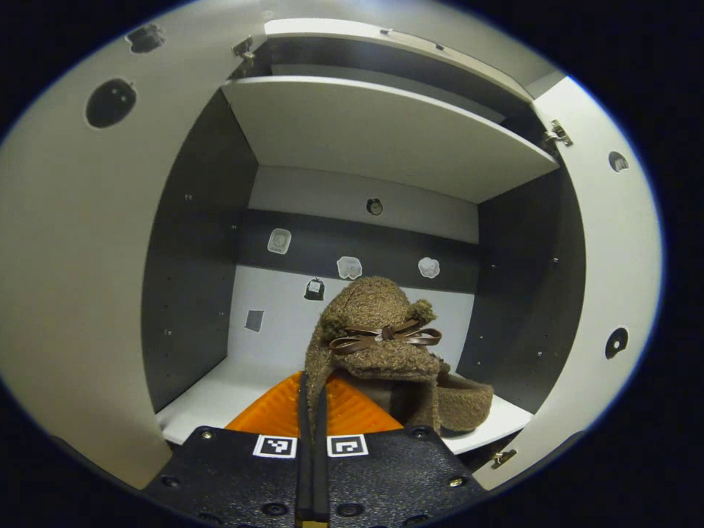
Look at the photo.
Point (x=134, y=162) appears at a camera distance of 8.1 centimeters.
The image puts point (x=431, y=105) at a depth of 20.8 centimeters.
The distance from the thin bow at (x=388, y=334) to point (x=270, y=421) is 8.6 centimeters.
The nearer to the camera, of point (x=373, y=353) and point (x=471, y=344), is point (x=373, y=353).
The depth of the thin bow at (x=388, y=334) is 13.4 centimeters.
